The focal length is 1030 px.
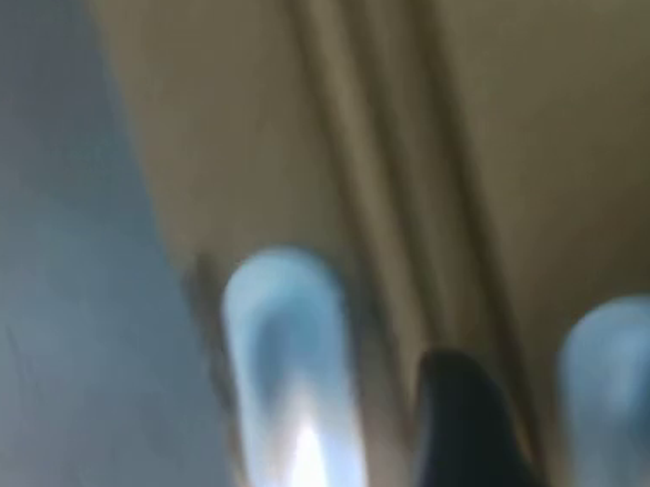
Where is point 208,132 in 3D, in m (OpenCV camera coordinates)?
(-0.014, -0.013, 0.121)

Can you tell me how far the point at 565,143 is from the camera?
108mm

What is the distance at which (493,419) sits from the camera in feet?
0.318

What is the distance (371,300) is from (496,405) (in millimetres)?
27

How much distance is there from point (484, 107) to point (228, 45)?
0.097 feet

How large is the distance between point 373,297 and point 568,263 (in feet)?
0.076

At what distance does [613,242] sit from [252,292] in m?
0.041

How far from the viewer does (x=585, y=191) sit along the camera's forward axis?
109 mm

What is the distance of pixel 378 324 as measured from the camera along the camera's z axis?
0.405 feet

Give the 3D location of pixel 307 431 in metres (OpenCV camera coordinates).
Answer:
(-0.002, 0.023, 0.128)

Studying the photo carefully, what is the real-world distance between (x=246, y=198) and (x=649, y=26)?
1.87 inches

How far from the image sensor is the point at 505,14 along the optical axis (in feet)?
0.347

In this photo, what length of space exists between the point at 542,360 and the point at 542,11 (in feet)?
0.124

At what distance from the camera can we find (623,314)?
4.33 inches

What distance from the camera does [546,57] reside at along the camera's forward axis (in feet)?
0.347

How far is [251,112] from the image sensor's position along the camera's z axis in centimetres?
11.9

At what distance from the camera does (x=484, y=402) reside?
3.96 inches

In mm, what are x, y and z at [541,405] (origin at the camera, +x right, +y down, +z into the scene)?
(24, 18, 118)
